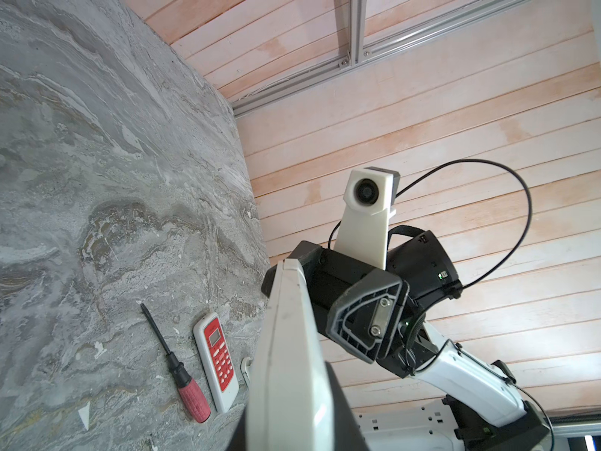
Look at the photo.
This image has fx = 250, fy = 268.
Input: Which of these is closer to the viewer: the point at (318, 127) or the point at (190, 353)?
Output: the point at (190, 353)
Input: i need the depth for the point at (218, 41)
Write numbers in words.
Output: fifty-five centimetres
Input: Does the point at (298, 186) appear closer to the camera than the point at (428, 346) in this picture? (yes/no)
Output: no
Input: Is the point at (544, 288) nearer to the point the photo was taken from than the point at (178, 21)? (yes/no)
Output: no
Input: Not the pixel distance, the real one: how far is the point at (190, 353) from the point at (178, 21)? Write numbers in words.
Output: fifty-five centimetres
